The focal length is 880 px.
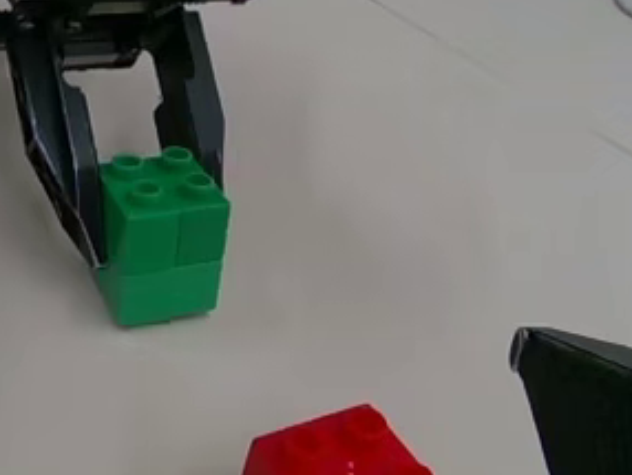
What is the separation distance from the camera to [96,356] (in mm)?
229

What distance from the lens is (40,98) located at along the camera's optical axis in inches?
9.65

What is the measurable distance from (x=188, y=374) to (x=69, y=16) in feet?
0.36

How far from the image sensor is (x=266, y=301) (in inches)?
10.49

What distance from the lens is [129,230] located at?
22.3 centimetres

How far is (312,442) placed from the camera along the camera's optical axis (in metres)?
0.17

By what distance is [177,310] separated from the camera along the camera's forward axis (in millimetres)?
246

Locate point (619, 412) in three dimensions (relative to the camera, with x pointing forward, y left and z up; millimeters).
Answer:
(85, -28, -16)

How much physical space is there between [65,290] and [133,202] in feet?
0.13

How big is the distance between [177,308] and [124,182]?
3.9cm

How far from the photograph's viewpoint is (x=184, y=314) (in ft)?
0.81

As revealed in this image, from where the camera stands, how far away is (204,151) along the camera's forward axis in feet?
0.89

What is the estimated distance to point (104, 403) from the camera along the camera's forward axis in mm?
217

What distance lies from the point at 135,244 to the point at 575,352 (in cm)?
15.2

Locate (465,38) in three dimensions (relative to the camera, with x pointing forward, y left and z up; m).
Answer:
(0.488, -0.077, 0.105)

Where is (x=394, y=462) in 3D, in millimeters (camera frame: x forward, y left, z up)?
(180, -16, -46)
